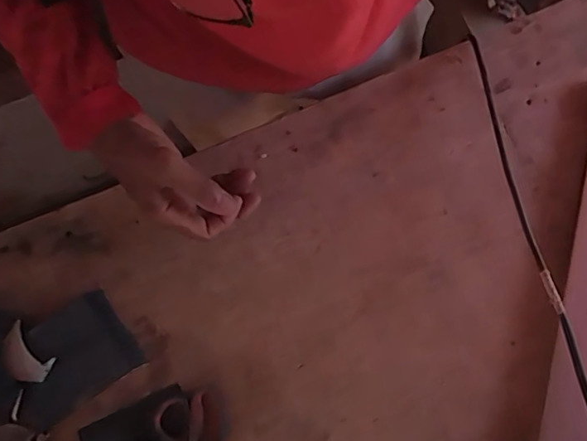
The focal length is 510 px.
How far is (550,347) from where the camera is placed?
1.534 ft

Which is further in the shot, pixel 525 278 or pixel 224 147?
pixel 224 147

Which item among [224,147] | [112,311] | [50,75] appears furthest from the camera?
[224,147]

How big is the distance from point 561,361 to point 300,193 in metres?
0.327

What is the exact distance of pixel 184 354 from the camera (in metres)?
0.534

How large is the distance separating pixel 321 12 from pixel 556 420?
1.343 ft

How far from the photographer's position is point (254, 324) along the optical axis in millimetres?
541

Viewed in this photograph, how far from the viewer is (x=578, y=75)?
0.583m

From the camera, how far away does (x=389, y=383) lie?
0.494 metres

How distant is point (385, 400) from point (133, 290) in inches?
11.68

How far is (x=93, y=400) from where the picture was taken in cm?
52.9

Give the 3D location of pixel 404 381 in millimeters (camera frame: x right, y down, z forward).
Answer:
(114, 165, 492)

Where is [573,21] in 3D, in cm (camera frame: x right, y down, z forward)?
(34.0, -23.8, 61.2)

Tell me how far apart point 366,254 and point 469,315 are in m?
0.128

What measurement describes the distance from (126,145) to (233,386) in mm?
248

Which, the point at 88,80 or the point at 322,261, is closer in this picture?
the point at 88,80

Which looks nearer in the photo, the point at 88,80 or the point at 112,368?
the point at 88,80

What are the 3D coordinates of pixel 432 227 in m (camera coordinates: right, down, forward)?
(0.155, 0.009, 0.548)

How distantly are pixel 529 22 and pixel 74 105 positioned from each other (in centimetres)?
51.4

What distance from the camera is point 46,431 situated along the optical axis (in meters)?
0.519

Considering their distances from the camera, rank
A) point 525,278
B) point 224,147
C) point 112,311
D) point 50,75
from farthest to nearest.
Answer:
1. point 224,147
2. point 112,311
3. point 525,278
4. point 50,75

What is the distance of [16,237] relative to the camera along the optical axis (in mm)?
616

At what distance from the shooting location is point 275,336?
53.0 cm
